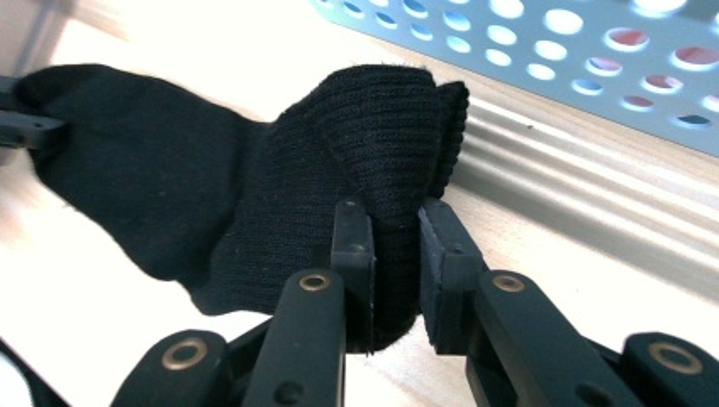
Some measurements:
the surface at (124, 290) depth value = 7.6 in
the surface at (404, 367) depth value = 5.9 in
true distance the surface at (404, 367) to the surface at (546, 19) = 5.1 in
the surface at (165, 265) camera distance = 6.4 in
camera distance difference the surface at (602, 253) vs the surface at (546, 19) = 1.5 in
